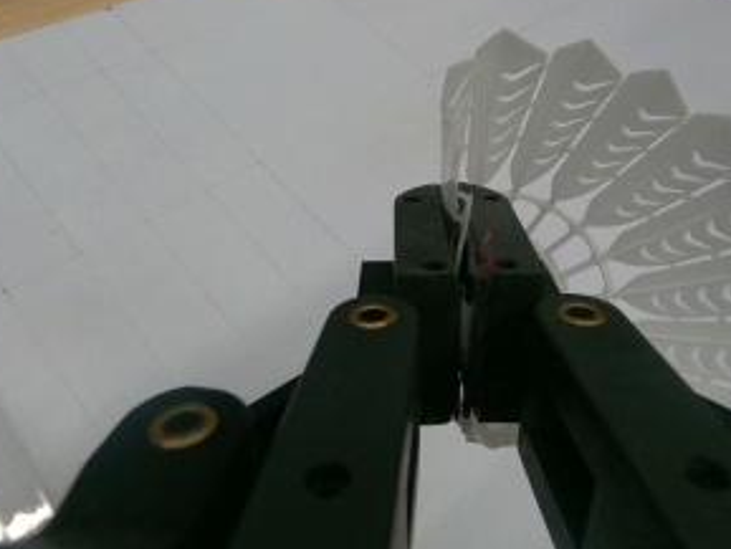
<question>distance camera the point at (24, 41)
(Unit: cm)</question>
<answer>~31.1 centimetres</answer>
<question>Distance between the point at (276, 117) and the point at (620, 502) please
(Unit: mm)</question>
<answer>~274 millimetres</answer>
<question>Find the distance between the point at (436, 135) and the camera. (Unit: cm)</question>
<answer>~30.0 centimetres</answer>
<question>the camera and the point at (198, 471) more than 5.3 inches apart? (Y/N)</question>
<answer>N</answer>
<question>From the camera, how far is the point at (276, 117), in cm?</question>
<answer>~29.6 centimetres</answer>
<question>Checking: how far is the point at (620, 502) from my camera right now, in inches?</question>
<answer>~2.1 inches</answer>
